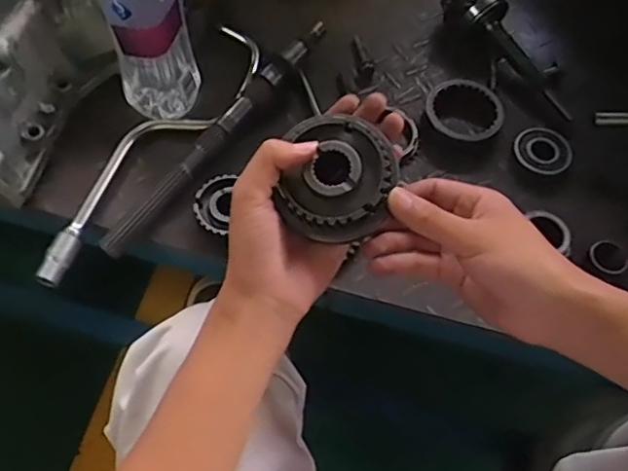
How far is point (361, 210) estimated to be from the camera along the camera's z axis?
350 mm

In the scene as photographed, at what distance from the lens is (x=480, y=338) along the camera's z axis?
457 mm

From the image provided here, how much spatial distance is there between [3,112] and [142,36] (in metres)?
0.126

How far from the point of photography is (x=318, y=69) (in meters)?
0.575

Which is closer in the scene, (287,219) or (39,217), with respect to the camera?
(287,219)

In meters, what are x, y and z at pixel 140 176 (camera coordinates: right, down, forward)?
(-0.151, -0.051, 0.512)

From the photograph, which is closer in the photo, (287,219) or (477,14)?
(287,219)

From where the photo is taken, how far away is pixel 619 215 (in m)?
0.505

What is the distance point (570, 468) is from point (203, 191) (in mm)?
354

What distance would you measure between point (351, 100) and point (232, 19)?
271mm

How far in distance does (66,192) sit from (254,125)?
168 mm

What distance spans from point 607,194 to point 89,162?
0.447 m

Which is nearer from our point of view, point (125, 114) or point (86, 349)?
point (125, 114)

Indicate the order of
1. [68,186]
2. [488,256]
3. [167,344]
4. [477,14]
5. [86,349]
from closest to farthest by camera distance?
[488,256] < [167,344] < [68,186] < [477,14] < [86,349]

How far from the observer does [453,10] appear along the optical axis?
58.5 cm

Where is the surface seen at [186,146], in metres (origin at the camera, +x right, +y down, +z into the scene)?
(-0.114, -0.080, 0.527)

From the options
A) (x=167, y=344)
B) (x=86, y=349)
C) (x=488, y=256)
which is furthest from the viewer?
(x=86, y=349)

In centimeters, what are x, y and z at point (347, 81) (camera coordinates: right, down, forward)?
(3.2, -14.9, 56.8)

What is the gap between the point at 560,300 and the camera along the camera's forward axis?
33.6 cm

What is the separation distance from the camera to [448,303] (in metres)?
0.448

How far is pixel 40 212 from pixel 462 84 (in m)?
0.393

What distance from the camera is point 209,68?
57.7 cm

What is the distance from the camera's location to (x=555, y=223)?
1.526 ft
